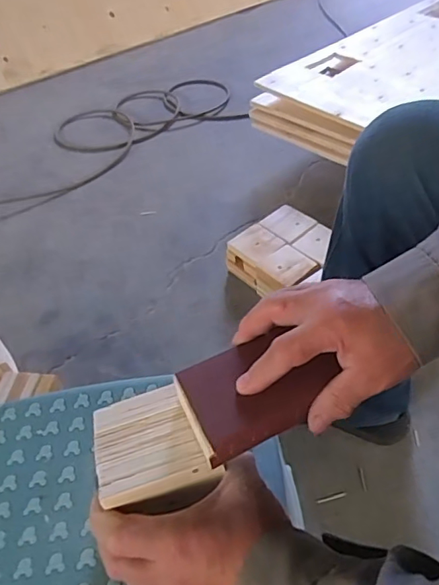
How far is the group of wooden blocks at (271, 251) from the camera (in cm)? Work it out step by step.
Edge pixels: (239, 280), (326, 226)
Real size ≈ 21.6 cm
Size in the image = sqrt((326 - 239)^2 + (280 - 226)^2) = 102 px
Focal length ≈ 490 px
Depth = focal length * real size / size in the image = 490 * 21.6 / 102 = 103.8 cm
